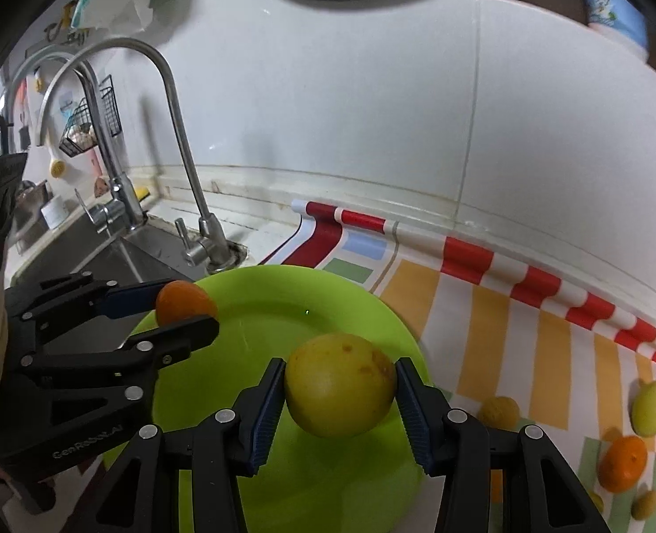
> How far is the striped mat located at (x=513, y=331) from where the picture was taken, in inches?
~6.9 inches
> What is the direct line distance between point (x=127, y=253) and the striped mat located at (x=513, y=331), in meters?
~0.505 meters
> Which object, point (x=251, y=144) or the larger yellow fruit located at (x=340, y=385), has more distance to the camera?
point (x=251, y=144)
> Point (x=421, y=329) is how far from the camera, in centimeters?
~18.8 centimeters
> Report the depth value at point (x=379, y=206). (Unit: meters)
~0.244 meters
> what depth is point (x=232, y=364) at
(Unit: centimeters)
~17.0 centimeters
